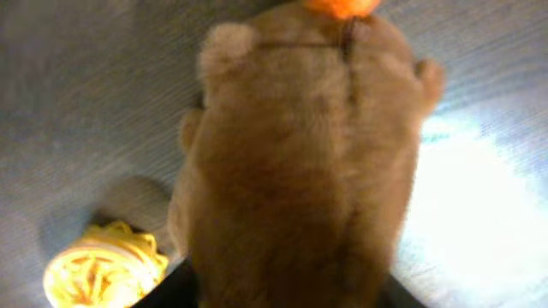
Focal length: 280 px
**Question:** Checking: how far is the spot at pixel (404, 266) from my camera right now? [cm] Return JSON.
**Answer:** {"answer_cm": 16.3}

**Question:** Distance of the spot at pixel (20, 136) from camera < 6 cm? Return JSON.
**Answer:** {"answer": false}

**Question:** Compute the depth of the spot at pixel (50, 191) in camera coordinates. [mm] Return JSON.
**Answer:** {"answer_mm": 143}

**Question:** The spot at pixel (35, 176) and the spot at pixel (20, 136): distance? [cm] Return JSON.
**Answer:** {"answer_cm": 2.1}

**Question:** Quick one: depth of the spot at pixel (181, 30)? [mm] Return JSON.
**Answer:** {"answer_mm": 119}

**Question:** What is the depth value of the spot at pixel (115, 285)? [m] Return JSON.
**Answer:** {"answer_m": 0.132}

